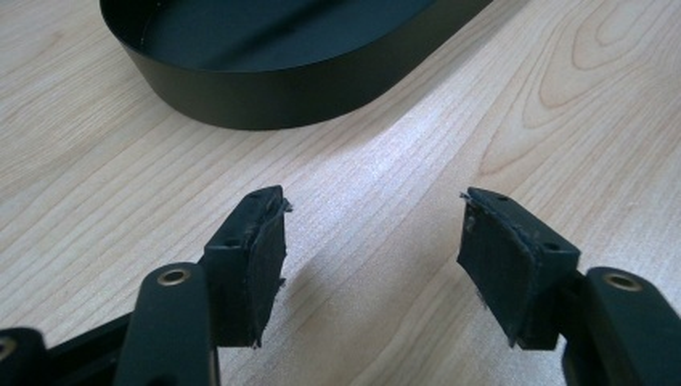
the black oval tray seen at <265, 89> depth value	5.0 inches.
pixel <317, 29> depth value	6.9 inches.
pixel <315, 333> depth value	4.2 inches.
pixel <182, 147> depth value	5.7 inches.
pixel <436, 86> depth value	6.1 inches.
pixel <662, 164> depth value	5.0 inches.
